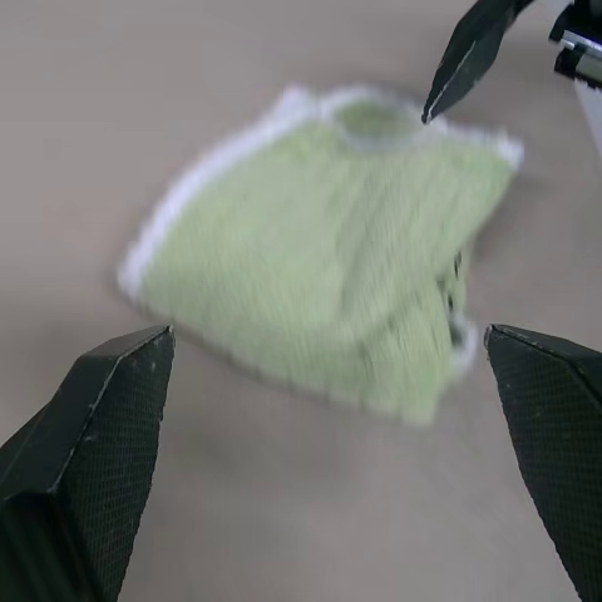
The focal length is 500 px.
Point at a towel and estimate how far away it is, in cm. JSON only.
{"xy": [339, 282], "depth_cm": 20.1}
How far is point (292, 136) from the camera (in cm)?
25.1
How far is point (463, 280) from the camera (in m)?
0.213
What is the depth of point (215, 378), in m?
0.170
